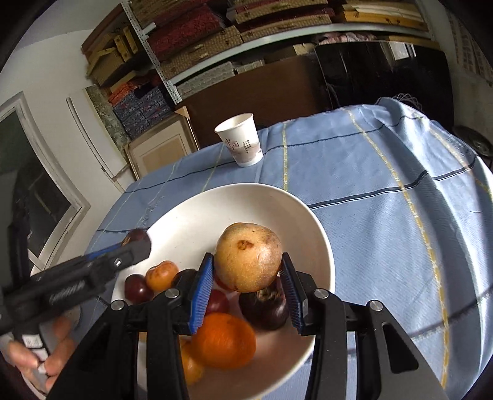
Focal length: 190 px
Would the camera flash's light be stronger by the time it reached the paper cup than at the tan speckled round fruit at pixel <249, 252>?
no

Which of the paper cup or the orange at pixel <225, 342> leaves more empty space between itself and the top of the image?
the orange

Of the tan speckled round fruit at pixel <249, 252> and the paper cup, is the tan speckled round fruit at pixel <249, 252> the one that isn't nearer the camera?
no

